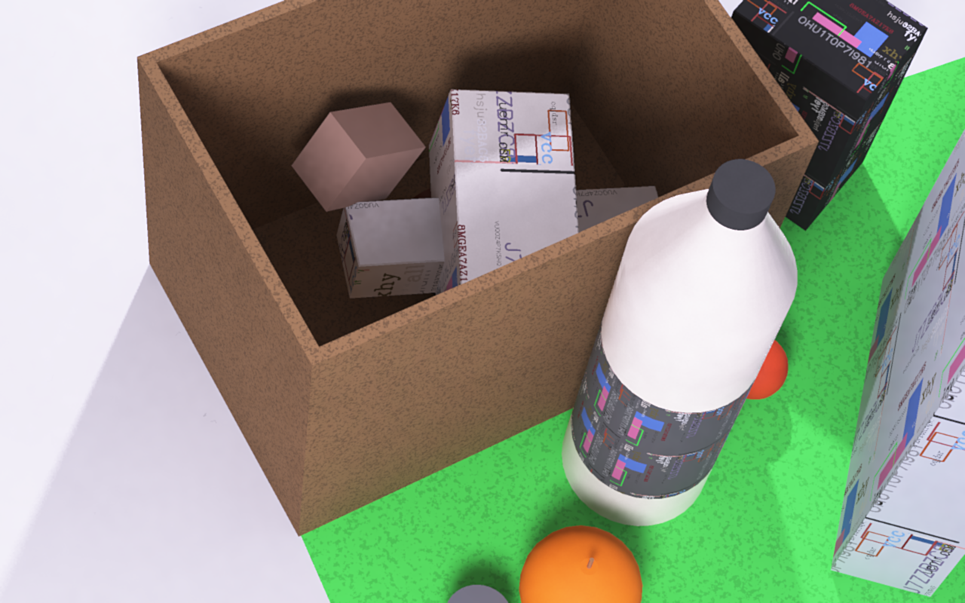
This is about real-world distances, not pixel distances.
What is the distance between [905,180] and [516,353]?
0.357 meters

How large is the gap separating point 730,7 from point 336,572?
0.485 m

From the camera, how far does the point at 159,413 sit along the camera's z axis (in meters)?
1.282

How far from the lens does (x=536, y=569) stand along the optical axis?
3.948ft

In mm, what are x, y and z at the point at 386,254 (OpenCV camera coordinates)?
(-55, -27, 1238)

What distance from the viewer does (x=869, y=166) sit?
1.416 metres

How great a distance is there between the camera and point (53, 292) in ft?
4.304

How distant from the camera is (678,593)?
4.138ft

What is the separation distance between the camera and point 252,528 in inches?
49.35

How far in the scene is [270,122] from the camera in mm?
1245

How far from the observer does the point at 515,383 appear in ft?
4.019

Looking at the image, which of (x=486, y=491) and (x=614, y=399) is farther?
(x=486, y=491)

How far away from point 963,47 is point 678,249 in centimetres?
49.3

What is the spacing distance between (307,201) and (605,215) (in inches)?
7.54

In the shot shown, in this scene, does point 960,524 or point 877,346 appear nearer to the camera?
point 960,524

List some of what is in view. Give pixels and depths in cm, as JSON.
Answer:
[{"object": "box", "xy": [501, 179], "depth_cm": 122.0}, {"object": "block", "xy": [358, 155], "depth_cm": 121.4}]

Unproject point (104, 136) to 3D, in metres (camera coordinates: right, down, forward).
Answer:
(-0.237, -0.103, 1.367)

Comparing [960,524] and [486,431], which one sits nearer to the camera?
[960,524]
